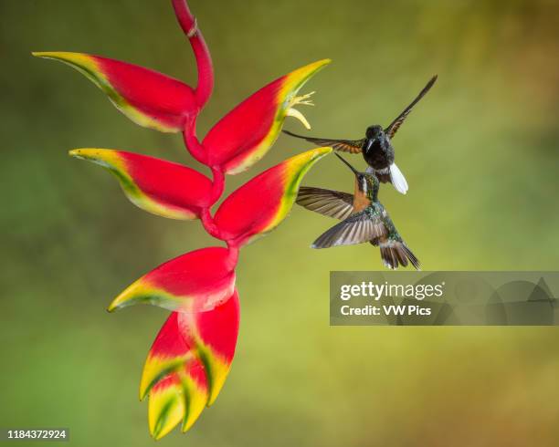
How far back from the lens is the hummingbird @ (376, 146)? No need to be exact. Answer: About 63 cm.
